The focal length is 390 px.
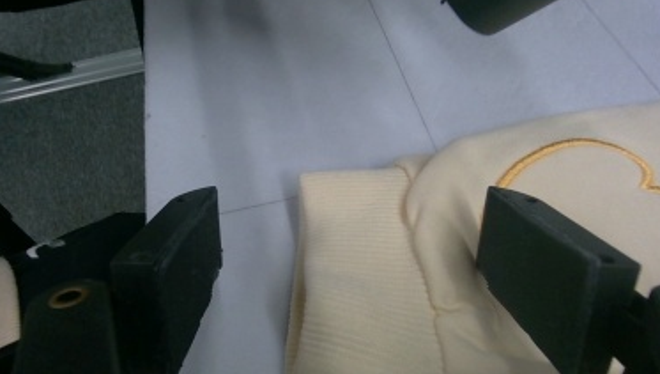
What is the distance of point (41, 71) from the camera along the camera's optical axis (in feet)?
3.256

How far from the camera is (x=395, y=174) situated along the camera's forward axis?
13.9cm

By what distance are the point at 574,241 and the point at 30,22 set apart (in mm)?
1508

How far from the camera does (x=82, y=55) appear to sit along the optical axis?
1.058m

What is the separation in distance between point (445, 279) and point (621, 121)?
0.293ft

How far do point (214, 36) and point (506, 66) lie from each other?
0.128 m

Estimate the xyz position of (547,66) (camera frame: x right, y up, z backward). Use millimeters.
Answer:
(89, 50, -162)

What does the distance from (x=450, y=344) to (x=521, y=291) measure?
0.040 m

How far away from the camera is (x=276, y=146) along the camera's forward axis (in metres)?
0.146

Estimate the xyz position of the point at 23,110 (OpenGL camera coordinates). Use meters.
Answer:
(-0.808, 0.201, -0.975)

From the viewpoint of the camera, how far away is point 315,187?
0.445 feet

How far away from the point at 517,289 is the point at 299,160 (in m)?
0.086

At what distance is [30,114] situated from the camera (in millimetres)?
969

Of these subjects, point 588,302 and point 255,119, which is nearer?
point 588,302

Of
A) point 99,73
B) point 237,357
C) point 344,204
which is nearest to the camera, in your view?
point 237,357

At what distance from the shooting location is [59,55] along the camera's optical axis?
1059mm

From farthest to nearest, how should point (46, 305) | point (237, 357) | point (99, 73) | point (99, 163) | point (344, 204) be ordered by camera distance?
1. point (99, 73)
2. point (99, 163)
3. point (344, 204)
4. point (237, 357)
5. point (46, 305)

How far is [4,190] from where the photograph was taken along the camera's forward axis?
2.882 feet

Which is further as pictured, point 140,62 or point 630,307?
point 140,62

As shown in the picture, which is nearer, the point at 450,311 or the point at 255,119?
the point at 450,311

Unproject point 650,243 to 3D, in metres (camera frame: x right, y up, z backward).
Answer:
(0.096, -0.017, -0.119)

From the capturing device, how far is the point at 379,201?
13.4cm

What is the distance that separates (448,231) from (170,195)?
9.7cm
